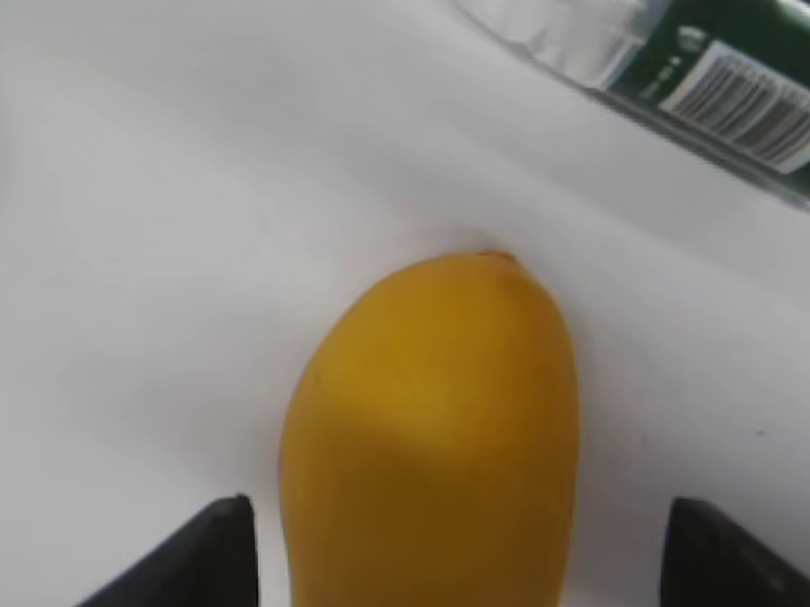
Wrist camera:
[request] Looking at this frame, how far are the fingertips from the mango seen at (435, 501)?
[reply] ~1.1 in.
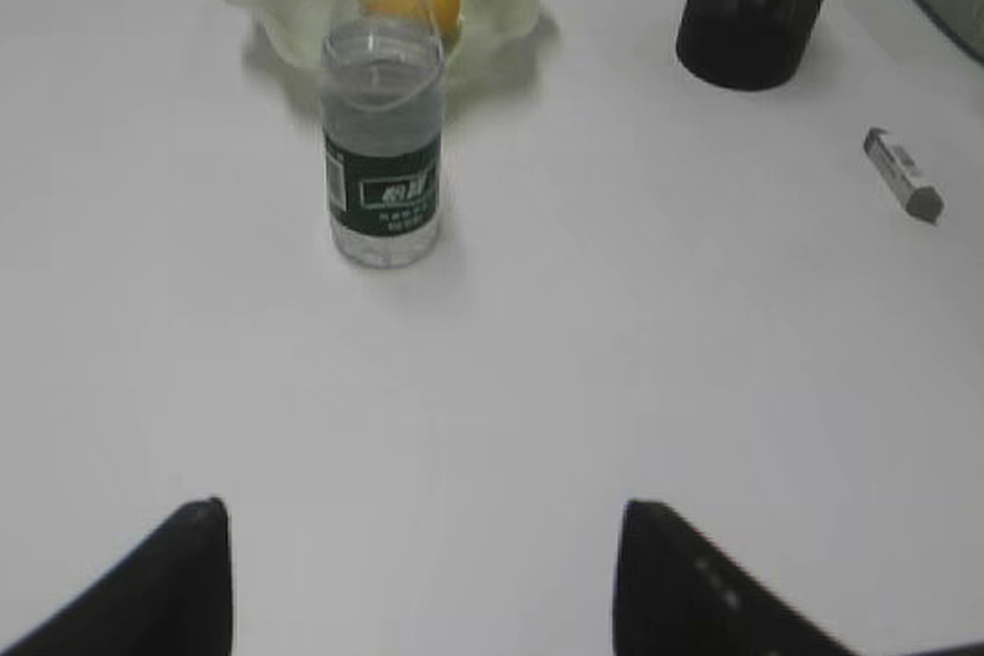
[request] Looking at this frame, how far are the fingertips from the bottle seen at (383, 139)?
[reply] ~12.3 in.
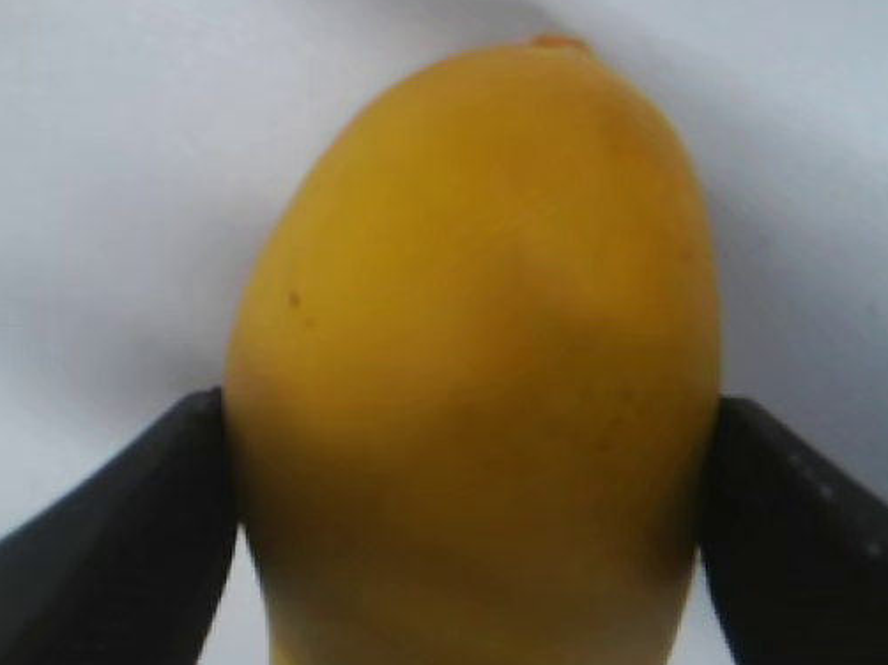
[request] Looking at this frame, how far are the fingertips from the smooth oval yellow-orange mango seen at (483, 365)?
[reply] ~1.3 in.
